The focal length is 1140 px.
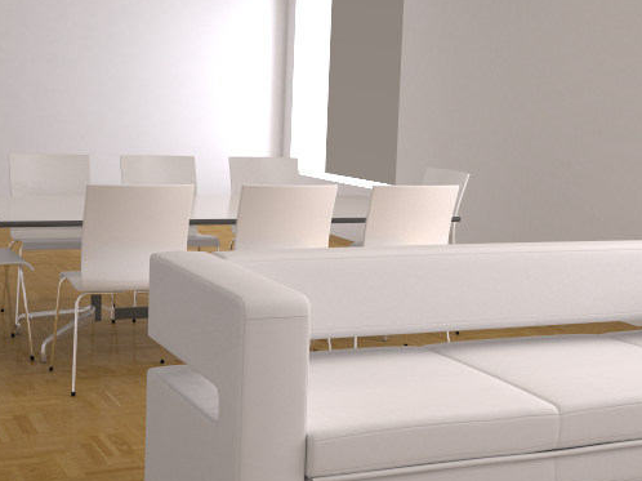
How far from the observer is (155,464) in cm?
340

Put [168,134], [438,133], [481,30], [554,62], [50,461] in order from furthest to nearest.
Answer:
[168,134], [438,133], [481,30], [554,62], [50,461]

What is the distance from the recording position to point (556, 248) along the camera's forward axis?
3.89 meters

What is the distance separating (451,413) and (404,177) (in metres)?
6.77

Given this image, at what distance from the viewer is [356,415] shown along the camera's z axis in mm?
2964

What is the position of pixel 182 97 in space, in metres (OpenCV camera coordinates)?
(-1.41, -1.45, 11.60)

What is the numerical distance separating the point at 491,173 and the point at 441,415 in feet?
18.5

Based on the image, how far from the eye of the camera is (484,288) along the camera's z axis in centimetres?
375

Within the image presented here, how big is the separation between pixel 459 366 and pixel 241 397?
99 centimetres

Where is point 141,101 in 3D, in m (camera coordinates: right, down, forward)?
(-1.80, -1.39, 11.43)

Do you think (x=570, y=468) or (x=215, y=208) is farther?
(x=215, y=208)

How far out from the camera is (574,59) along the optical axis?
755cm

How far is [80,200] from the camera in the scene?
618 centimetres

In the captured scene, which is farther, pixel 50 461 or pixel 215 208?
pixel 215 208

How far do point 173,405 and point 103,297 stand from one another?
4.21 meters

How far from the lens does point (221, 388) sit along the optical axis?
287 centimetres

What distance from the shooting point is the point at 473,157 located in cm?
870

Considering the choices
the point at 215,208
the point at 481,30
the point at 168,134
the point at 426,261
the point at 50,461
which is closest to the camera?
the point at 426,261

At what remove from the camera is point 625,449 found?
3.27 metres

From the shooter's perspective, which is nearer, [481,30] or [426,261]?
[426,261]

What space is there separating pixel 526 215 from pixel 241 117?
458 cm

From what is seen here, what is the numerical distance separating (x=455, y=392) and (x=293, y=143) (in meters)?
8.86

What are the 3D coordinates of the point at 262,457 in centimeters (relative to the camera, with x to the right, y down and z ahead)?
(-14, 53, 279)
